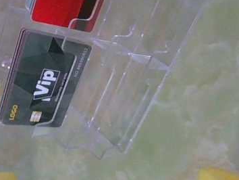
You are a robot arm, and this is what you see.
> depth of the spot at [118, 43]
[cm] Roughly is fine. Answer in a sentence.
The z-distance from the camera to the spot at [118, 43] is 26 cm.
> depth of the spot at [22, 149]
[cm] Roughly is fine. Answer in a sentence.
The z-distance from the camera to the spot at [22, 149] is 37 cm.
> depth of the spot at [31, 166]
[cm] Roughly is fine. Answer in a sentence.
The z-distance from the camera to the spot at [31, 166] is 36 cm.
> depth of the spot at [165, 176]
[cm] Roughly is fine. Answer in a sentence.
The z-distance from the camera to the spot at [165, 176] is 24 cm.
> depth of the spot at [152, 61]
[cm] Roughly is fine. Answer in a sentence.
The z-distance from the camera to the spot at [152, 61] is 24 cm.
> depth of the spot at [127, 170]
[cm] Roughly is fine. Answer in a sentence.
The z-distance from the camera to the spot at [127, 170] is 26 cm.
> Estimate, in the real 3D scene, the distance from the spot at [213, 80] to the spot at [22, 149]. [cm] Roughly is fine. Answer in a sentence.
The distance of the spot at [213, 80] from the spot at [22, 149] is about 28 cm.
